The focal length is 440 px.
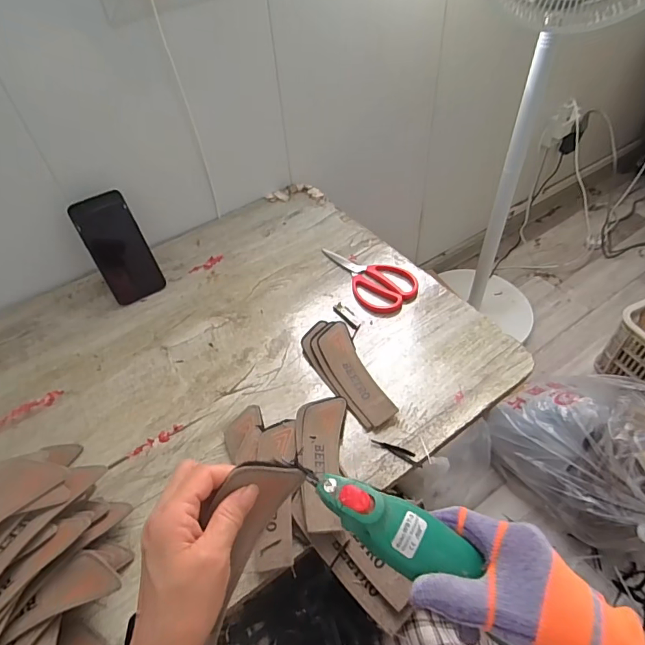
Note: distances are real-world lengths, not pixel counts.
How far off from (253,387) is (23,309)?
459 mm

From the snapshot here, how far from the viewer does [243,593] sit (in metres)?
0.441

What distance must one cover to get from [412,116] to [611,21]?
45.7 cm

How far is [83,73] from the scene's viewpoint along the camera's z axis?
622mm

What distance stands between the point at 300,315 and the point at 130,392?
0.269 m

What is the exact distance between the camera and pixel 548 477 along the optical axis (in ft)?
2.992

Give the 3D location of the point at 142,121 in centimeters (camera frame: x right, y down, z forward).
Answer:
(-28.5, -31.8, 69.8)

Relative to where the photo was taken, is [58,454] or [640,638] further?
[58,454]

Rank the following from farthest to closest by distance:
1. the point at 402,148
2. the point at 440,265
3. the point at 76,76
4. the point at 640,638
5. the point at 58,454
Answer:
1. the point at 440,265
2. the point at 402,148
3. the point at 76,76
4. the point at 58,454
5. the point at 640,638

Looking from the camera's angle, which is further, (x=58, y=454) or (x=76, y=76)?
(x=76, y=76)

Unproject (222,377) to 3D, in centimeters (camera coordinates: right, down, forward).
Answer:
(-14.1, 7.8, 62.0)

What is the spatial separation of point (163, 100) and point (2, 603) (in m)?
0.675

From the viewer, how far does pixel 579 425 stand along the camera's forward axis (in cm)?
87.9

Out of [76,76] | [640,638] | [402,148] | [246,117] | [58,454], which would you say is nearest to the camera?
[640,638]

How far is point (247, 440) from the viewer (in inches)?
21.25

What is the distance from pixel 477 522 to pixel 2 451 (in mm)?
570

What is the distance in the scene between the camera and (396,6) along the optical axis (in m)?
0.878

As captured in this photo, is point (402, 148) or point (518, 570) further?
point (402, 148)

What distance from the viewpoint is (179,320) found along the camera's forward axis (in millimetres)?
703

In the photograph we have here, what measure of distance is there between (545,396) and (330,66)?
2.676 ft

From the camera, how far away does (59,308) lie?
74.4 cm

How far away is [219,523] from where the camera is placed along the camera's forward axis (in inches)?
11.60

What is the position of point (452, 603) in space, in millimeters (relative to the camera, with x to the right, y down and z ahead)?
(79, 170, 268)
